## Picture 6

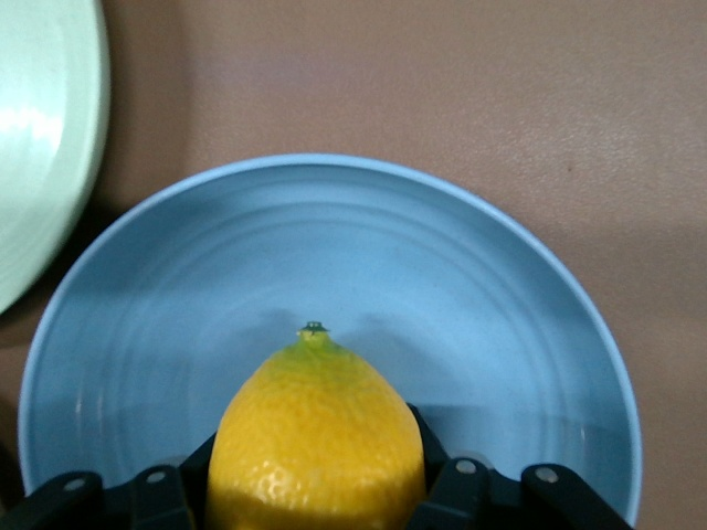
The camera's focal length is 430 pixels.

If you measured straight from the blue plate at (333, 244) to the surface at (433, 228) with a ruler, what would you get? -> 33 mm
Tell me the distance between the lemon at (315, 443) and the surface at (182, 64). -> 131 mm
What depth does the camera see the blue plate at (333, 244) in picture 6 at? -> 142 mm
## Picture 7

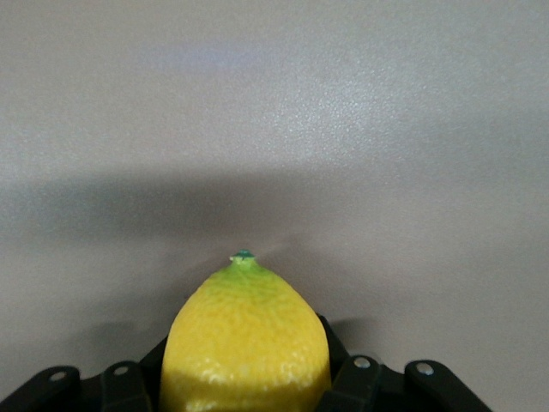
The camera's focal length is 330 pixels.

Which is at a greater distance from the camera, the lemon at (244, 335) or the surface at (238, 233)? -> the surface at (238, 233)
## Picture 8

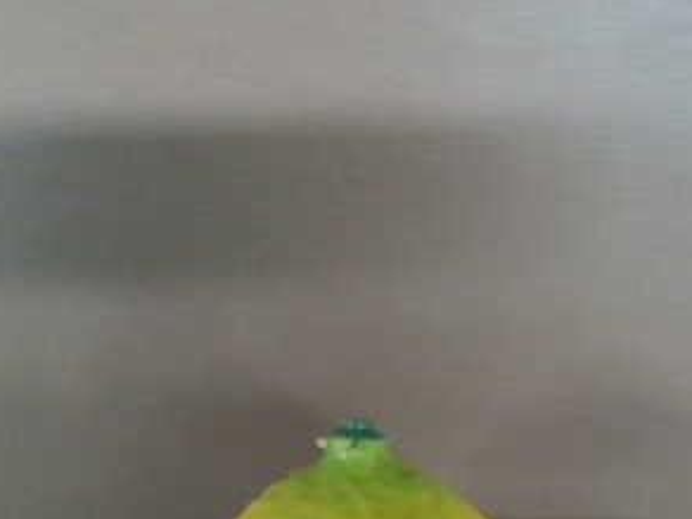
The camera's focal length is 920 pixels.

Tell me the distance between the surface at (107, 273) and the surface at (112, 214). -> 12 mm
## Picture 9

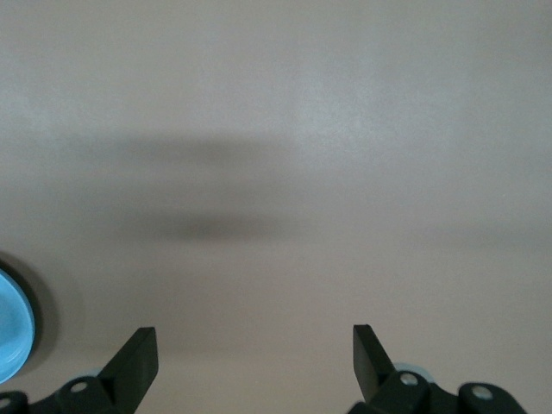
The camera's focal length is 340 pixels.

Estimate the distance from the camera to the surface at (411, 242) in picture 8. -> 176 mm
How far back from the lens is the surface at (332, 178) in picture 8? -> 177 mm
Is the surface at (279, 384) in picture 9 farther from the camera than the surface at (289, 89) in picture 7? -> yes
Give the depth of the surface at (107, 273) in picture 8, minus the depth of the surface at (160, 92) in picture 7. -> 51 mm
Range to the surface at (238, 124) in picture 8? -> 177 mm
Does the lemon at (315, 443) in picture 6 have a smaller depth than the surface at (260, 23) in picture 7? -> yes
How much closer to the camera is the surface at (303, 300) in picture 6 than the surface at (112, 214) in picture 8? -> 35 mm
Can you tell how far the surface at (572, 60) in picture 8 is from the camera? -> 167 mm
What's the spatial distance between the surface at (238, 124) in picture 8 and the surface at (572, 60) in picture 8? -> 63 mm
